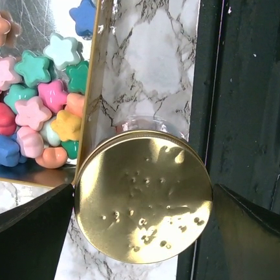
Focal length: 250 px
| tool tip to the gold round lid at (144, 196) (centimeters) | 0.4 |
